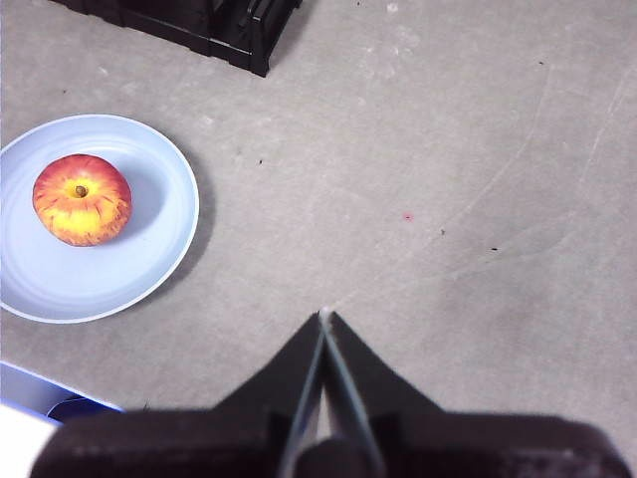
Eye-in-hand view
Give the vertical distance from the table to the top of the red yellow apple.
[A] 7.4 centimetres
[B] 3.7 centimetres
A
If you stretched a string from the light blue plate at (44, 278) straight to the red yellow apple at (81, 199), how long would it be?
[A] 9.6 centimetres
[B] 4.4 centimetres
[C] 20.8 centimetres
A
